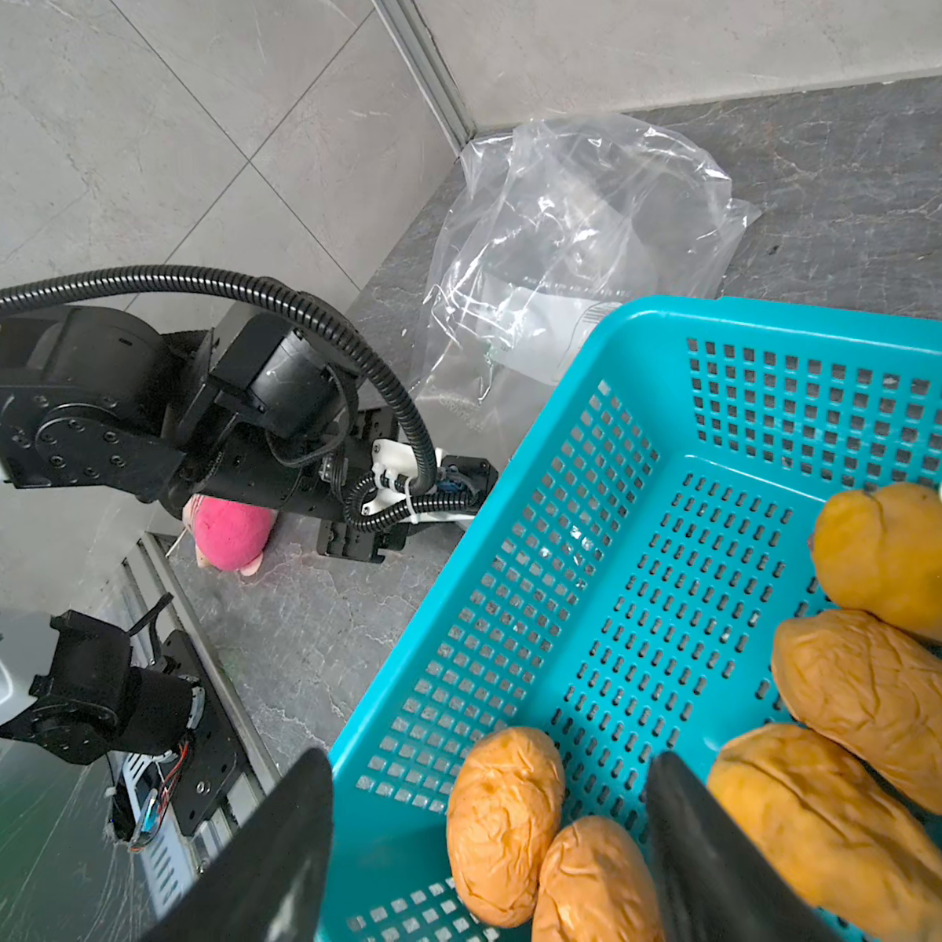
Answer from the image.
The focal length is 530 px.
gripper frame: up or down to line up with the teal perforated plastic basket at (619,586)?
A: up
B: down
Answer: B: down
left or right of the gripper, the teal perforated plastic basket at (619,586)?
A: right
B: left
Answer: A: right
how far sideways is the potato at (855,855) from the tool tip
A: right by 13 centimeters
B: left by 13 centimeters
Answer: A: right by 13 centimeters
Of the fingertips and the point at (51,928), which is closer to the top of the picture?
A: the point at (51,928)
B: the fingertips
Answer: B: the fingertips
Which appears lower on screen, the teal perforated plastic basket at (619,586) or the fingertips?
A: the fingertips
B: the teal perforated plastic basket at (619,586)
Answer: A: the fingertips
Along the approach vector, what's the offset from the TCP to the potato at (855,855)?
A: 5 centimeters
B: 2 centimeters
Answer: A: 5 centimeters
